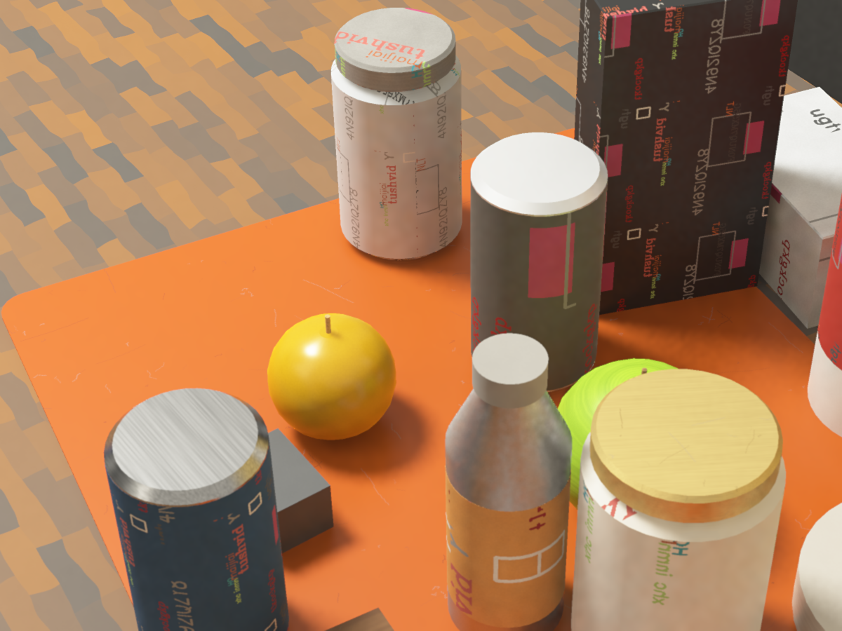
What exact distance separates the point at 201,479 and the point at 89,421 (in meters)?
0.219

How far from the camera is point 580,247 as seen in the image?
31.72 inches

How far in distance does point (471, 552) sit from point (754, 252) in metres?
0.290

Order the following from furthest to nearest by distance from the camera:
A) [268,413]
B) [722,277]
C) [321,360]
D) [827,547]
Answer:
[722,277] > [268,413] > [321,360] > [827,547]

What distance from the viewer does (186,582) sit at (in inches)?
26.74

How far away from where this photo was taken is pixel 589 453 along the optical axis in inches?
26.52

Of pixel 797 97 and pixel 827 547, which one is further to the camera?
pixel 797 97

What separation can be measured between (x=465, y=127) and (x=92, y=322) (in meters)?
0.276

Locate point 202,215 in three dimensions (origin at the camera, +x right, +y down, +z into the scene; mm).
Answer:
(-129, -59, 990)

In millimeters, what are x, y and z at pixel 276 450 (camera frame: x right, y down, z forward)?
(-68, 64, 798)

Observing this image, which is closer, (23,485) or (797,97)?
(23,485)

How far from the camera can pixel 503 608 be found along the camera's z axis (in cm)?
72.3

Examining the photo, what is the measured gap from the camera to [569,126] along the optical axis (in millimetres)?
1052

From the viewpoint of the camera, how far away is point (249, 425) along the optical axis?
67.7cm

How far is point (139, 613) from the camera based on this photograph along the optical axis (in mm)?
714

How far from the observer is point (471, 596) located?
2.380 ft

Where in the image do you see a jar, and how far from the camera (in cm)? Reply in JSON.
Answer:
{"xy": [677, 506], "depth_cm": 63.5}

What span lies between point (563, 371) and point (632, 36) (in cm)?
17.2
